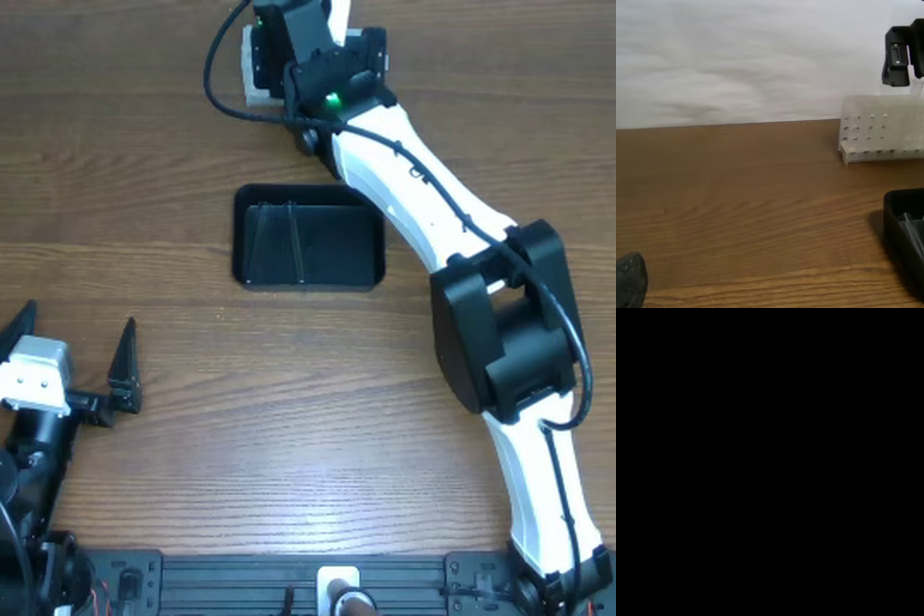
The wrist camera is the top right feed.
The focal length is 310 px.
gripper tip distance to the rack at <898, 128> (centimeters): 42
